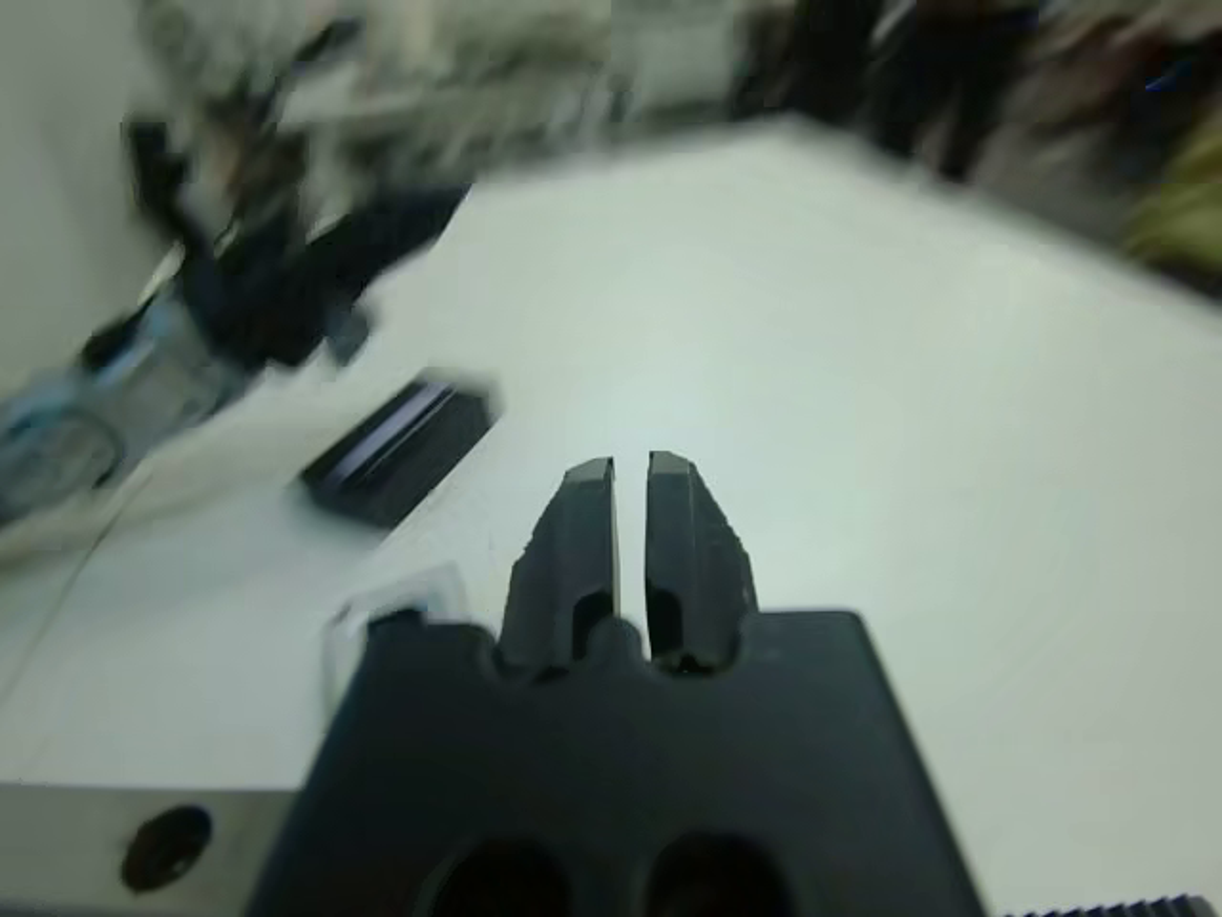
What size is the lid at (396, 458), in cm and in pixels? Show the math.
True size: about 11.6 cm
Opposite edges: (334, 511), (480, 387)
Apparent size = sqrt((480 - 334)^2 + (511 - 387)^2) = 192 px
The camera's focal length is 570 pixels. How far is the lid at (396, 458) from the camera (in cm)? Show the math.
Depth = focal length * true size / apparent size = 570 * 11.6 / 192 = 34.4 cm
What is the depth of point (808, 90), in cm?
217.3
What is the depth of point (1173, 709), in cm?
20.6
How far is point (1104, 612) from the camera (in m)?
0.239
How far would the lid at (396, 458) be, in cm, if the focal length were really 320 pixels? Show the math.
Depth = focal length * true size / apparent size = 320 * 11.6 / 192 = 19.3 cm
